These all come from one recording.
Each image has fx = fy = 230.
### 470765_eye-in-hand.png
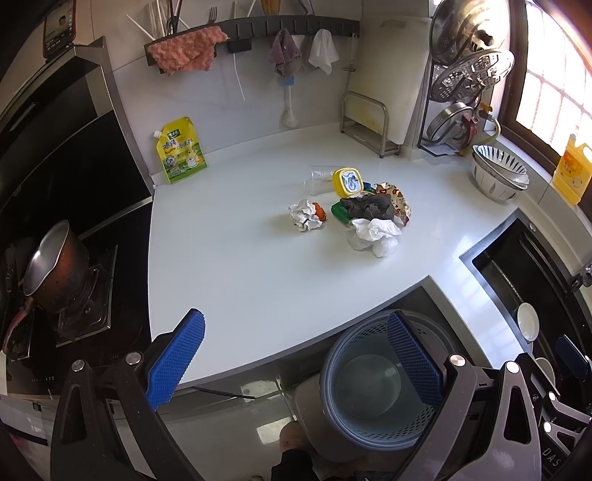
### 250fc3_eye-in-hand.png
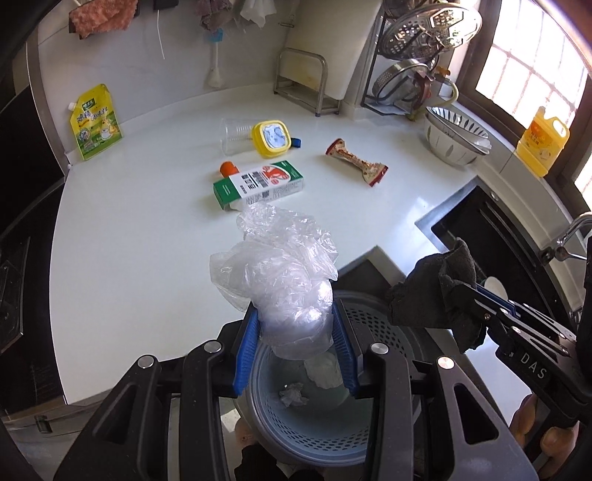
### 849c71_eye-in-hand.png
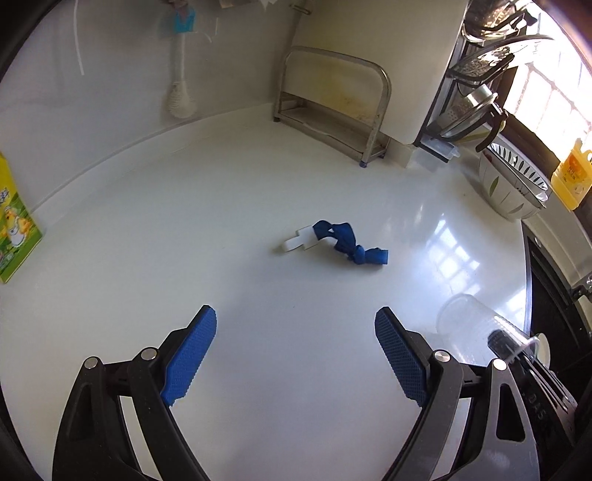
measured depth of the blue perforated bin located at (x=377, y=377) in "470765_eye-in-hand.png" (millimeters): 514
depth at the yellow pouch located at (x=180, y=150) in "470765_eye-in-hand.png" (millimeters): 549
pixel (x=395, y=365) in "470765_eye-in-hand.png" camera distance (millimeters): 528
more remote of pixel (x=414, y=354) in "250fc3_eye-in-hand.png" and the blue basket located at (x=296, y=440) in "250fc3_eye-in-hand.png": pixel (x=414, y=354) in "250fc3_eye-in-hand.png"
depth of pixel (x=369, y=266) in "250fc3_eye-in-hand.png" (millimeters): 335
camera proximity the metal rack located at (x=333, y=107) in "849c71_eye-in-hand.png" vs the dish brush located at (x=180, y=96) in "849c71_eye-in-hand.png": dish brush
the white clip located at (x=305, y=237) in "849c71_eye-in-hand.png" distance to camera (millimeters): 221
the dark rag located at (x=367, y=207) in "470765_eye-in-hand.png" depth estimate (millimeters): 390
